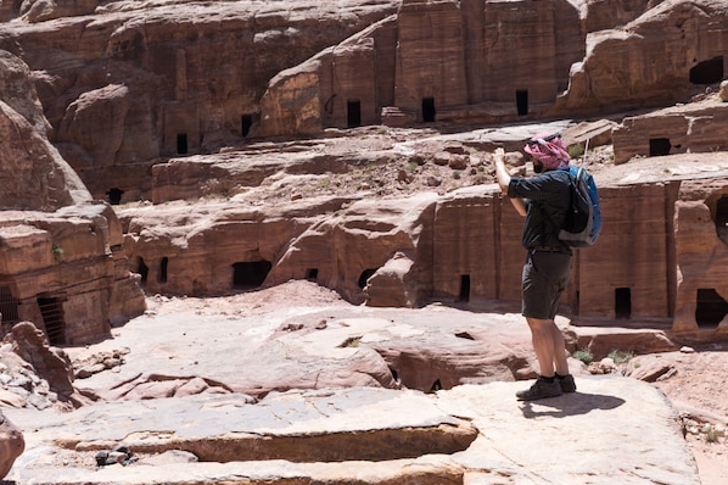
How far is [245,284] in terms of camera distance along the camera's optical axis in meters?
23.7

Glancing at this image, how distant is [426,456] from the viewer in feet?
17.7

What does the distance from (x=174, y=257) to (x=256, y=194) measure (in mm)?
3262

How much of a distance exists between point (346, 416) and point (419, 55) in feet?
76.1

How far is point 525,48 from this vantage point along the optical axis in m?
27.3

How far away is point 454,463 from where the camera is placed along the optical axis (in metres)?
5.18

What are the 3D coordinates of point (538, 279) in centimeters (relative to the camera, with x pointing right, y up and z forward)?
(135, -29, 635)

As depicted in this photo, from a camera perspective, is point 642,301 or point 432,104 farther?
point 432,104

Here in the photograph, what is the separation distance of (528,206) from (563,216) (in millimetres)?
312

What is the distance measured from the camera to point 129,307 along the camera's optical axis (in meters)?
18.9

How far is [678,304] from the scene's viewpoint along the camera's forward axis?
16504 millimetres

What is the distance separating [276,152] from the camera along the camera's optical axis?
27.0 m

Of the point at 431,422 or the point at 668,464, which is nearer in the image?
the point at 668,464

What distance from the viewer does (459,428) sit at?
5738mm

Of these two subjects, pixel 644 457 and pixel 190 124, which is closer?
pixel 644 457

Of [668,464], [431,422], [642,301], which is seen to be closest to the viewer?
[668,464]

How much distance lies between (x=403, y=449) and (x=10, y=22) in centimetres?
3715

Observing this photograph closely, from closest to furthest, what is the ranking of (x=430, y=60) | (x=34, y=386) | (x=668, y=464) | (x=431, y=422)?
1. (x=668, y=464)
2. (x=431, y=422)
3. (x=34, y=386)
4. (x=430, y=60)

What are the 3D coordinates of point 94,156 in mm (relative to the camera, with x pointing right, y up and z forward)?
(-9834, 3130, 30068)

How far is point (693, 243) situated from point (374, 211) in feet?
24.8

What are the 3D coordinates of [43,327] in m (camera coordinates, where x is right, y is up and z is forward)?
(-5.81, -1.53, 14.93)

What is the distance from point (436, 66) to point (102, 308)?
1536 cm

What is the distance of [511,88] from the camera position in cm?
2757
